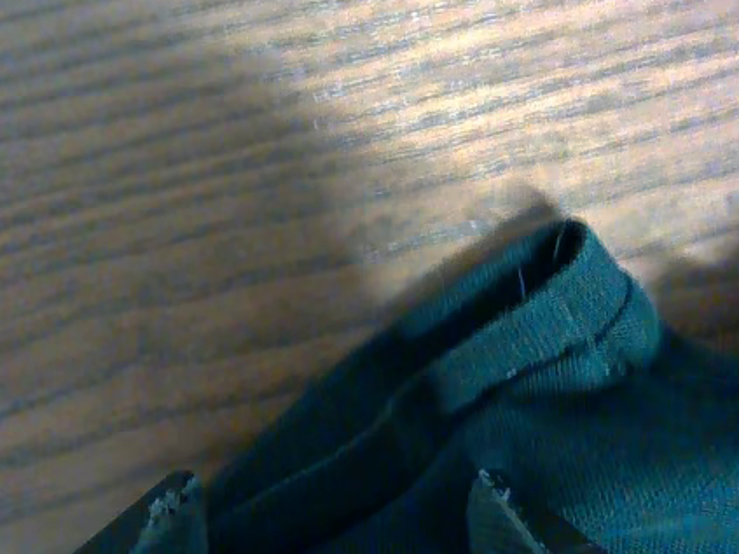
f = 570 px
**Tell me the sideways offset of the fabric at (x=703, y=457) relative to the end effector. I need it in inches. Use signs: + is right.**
2.5

